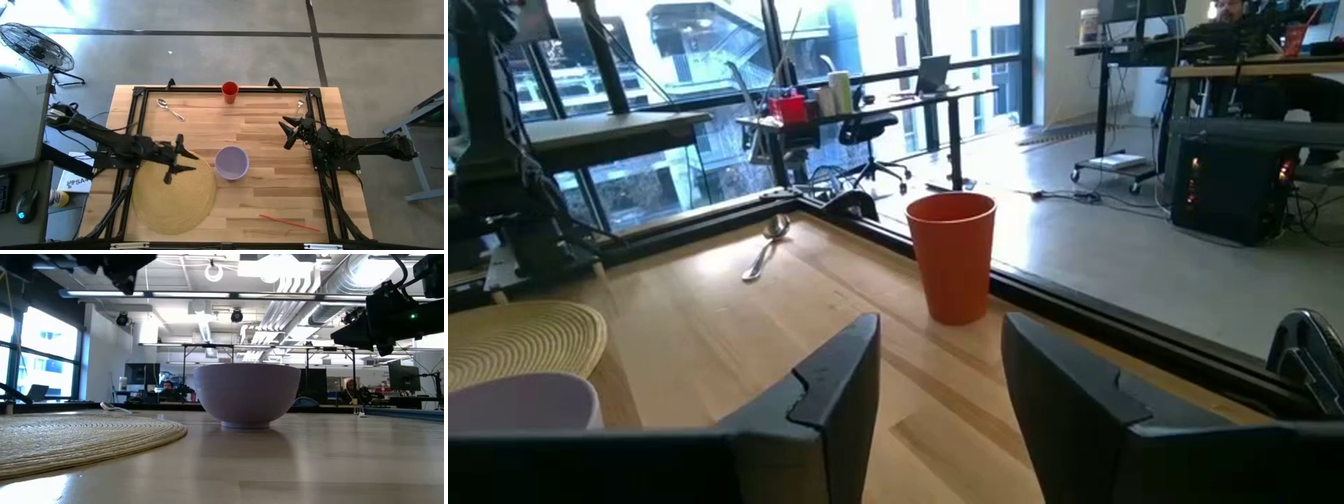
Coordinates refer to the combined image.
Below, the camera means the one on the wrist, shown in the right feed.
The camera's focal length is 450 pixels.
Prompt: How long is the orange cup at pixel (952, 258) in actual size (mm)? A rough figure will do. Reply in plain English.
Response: The longest visible dimension of the orange cup at pixel (952, 258) is 122 mm.

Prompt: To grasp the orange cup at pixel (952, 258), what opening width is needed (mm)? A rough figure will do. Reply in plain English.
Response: Edge to edge, the orange cup at pixel (952, 258) spans 65 mm.

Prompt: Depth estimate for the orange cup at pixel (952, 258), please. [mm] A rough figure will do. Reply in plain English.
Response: The distance from the camera to the orange cup at pixel (952, 258) comes out to 378 mm.

